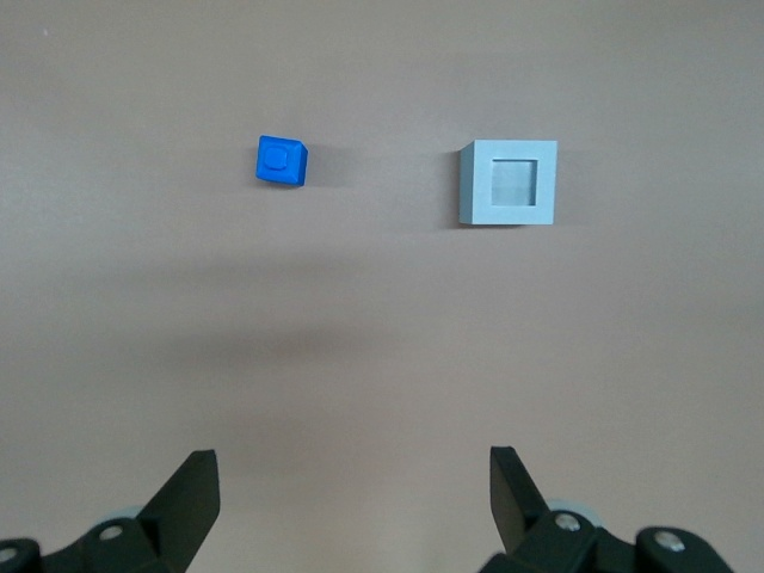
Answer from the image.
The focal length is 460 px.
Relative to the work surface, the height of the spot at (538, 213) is 8 cm.
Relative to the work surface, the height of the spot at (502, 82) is 0 cm.
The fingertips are 44 cm off the work surface.
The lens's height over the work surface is 58 cm.
